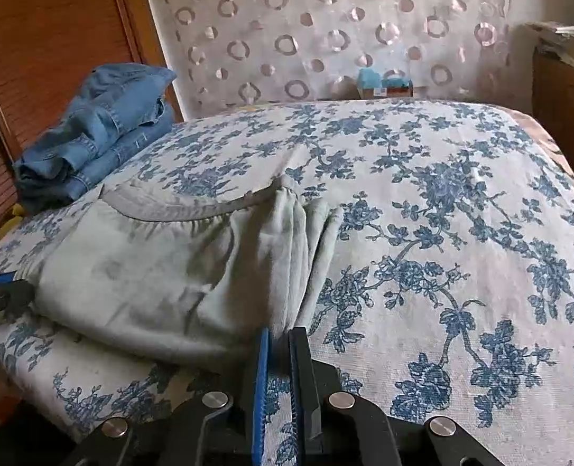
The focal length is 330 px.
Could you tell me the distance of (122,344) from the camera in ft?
0.52

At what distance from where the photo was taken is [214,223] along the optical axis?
0.706 ft

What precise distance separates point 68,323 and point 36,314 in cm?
7.1

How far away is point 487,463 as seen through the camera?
0.05 metres

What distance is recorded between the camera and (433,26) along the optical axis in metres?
1.48

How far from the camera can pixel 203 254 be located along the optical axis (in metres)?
0.20

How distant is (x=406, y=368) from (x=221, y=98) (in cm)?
225.0

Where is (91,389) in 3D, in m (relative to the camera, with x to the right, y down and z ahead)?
(-0.110, 0.086, 0.146)

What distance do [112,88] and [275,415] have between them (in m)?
0.54

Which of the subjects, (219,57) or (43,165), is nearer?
(43,165)

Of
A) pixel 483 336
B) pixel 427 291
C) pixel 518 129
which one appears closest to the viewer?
pixel 483 336

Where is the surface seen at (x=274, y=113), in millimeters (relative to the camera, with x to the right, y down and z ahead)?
(-18, -185, 486)

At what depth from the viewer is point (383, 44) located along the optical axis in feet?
5.40

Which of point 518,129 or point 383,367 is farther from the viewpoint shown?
point 518,129

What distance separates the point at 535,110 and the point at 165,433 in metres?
2.28

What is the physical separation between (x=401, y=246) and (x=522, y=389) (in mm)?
113

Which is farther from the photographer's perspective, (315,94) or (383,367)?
(315,94)

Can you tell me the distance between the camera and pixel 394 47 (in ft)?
5.38

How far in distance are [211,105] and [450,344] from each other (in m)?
2.29

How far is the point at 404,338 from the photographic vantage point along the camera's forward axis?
14.5 cm

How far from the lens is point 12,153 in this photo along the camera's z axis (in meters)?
0.65

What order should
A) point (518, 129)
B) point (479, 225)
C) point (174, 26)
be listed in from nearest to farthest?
point (479, 225) → point (518, 129) → point (174, 26)

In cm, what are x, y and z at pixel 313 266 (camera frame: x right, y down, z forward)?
(1.5, 1.9, 18.4)
